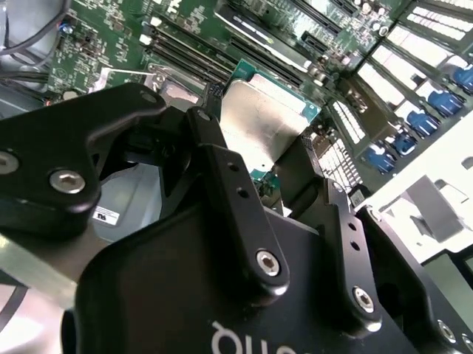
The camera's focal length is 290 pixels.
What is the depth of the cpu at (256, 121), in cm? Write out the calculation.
Physical span ~ 4.3 cm
Edges: (222, 101), (291, 143)
Span in the image = sqrt((291 - 222)**2 + (143 - 101)**2) = 81 px
Depth = focal length * physical span / span in the image = 290 * 4.3 / 81 = 15.4 cm
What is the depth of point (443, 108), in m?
0.210
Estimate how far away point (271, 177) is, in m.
0.405
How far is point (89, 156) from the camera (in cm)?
7.2
